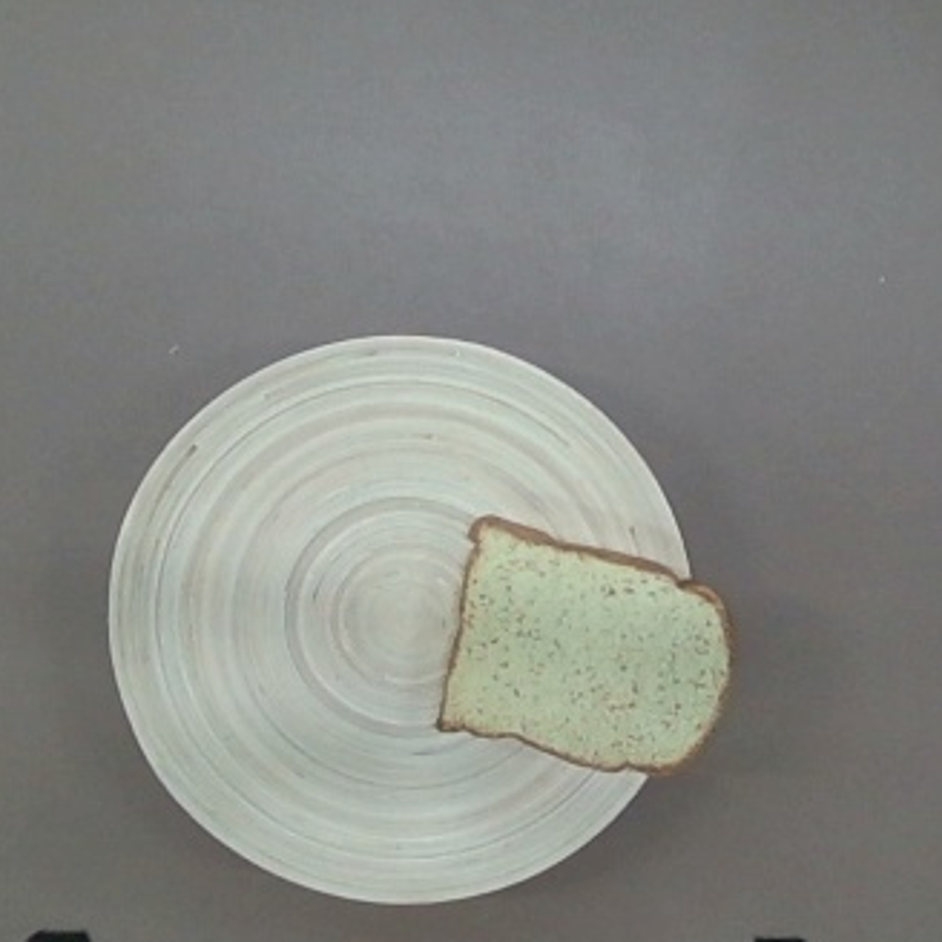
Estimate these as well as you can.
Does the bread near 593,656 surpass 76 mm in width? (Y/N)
Y
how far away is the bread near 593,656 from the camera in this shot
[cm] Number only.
56.3
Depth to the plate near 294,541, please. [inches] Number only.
23.1
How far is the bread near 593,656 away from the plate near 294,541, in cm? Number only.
16.7
